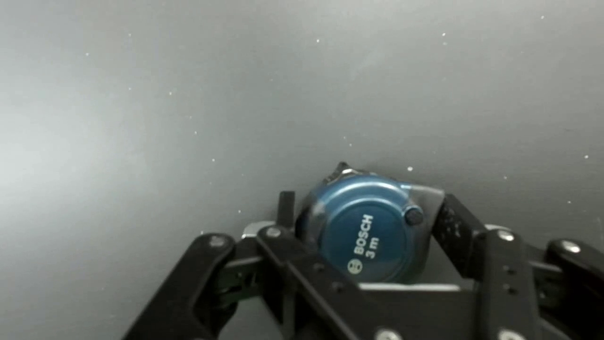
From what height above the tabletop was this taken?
approx. 192 mm
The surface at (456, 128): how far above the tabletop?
approx. 0 mm
